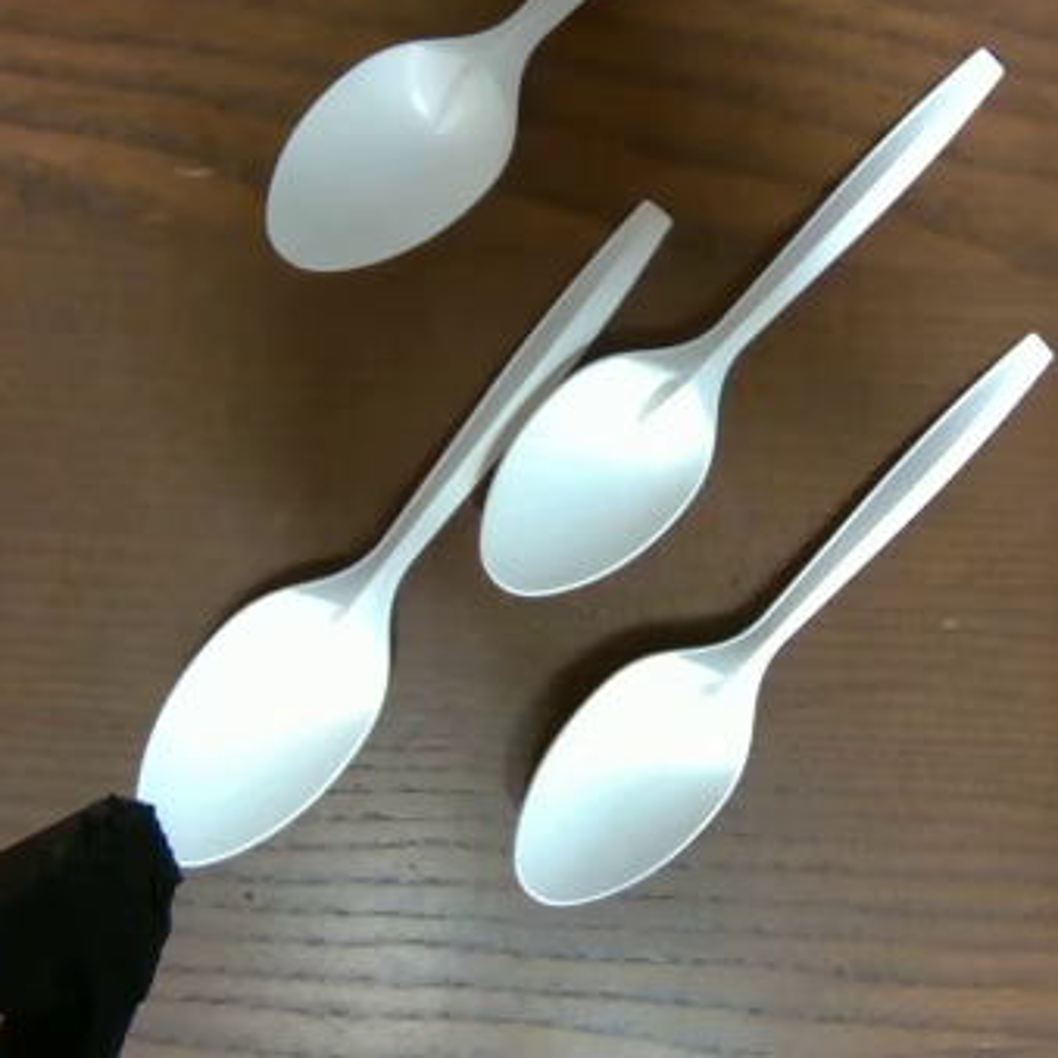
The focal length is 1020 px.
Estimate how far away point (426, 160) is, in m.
0.21
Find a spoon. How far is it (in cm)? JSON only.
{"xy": [600, 479], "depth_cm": 21.1}
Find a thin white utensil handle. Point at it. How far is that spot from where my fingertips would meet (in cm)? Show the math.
Where the fingertips would meet: pixel (621, 857), depth: about 9.5 cm
Thin white utensil handle: pixel (975, 416), depth: about 23.5 cm
Forward = object depth - fingertip depth = 23.5 - 9.5 = 14.0 cm
Right of the fingertips: about 8.1 cm
Down from the fingertips: about -5.3 cm
Distance = sqrt(forward^2 + right^2 + down^2) = sqrt(14.0^2 + 8.1^2 + (-5.3)^2) = 17.0 cm
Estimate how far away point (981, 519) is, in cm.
23.5
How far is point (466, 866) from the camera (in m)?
0.22
